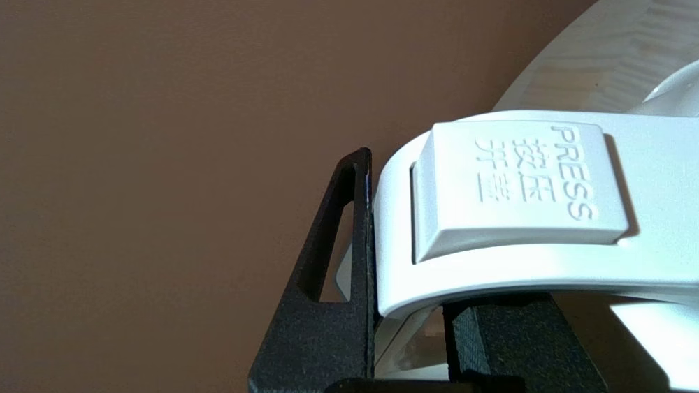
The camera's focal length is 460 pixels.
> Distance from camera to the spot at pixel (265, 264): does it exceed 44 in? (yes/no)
no
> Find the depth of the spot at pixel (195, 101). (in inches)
roughly 15.4 in
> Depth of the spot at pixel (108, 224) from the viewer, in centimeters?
roughly 40.0 cm
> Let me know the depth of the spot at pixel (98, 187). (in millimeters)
roughly 386 mm
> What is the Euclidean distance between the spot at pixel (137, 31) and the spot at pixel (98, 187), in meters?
roughly 0.133 m
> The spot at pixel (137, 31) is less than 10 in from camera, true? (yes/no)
no
